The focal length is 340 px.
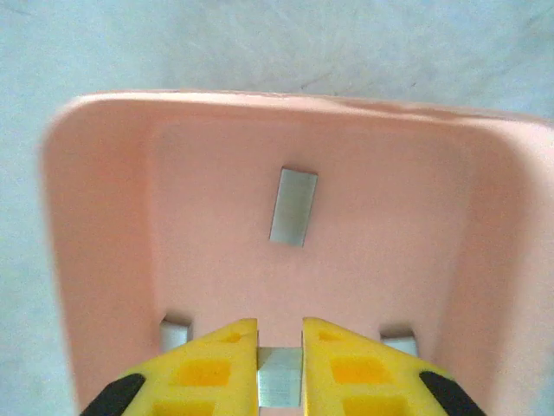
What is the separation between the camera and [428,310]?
131 mm

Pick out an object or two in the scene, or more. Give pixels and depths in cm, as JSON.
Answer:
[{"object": "single staple strip", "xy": [280, 376], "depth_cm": 9.0}, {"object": "staples", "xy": [293, 206], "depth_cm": 12.1}]

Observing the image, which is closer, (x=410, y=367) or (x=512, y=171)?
(x=410, y=367)

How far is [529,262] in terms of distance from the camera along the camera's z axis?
86mm

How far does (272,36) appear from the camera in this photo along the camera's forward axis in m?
0.110

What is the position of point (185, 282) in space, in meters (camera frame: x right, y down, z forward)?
(-0.037, 0.031, 0.143)

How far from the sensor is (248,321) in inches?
3.42

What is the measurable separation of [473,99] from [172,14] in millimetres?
102

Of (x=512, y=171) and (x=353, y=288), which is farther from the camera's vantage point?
(x=353, y=288)

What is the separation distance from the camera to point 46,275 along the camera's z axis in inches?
6.00

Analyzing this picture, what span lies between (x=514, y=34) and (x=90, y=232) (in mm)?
142

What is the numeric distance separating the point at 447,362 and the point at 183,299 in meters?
0.107

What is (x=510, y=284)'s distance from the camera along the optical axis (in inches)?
3.66

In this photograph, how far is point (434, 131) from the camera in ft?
0.365

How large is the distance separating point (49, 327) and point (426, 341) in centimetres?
17.0

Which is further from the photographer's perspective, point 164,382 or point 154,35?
point 154,35

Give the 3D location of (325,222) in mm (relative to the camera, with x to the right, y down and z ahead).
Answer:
(20, 5, 126)

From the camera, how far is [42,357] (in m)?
0.168
